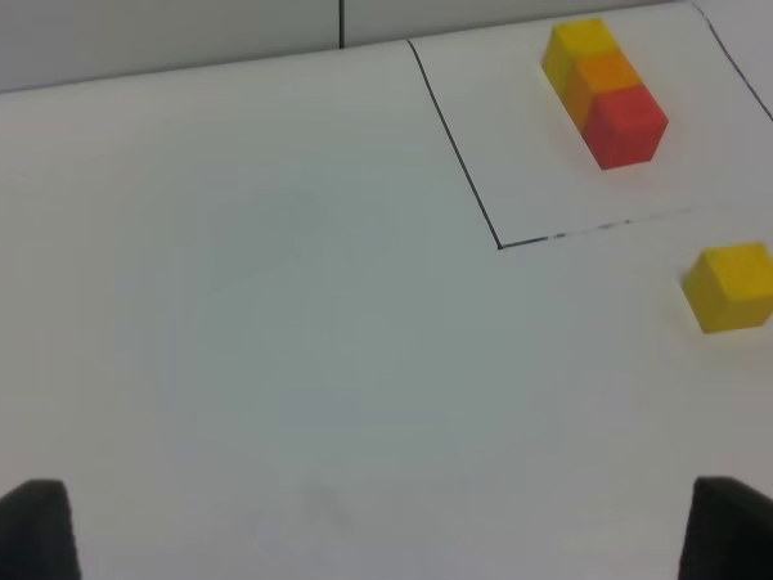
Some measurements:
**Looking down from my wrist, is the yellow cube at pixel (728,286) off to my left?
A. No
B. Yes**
A

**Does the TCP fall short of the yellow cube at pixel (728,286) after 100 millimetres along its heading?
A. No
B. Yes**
B

